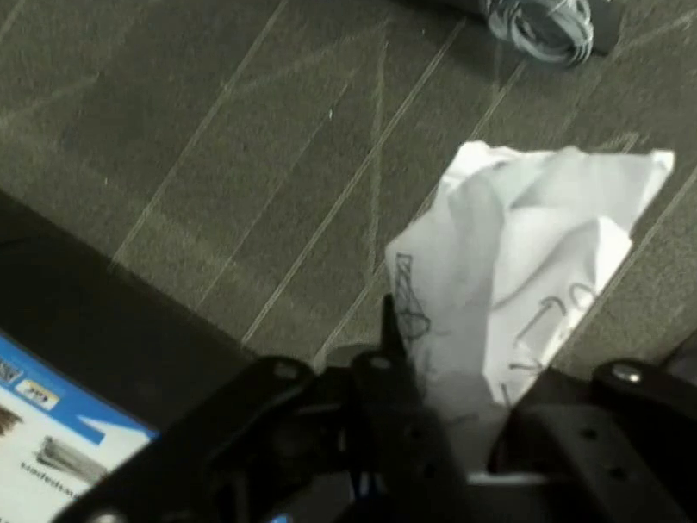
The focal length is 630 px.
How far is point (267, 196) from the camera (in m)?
0.93
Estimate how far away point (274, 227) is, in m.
0.94
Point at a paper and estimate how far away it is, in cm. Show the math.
Position in the image: (504, 259)
Opposite edges: (432, 205), (583, 315)
Span in the image = √((583 - 432)² + (315 - 205)²) = 187 px
Actual span ≈ 3.9 cm
Depth = focal length · actual span / span in the image = 630 · 3.9 / 187 = 13.1 cm
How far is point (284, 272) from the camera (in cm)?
94.3
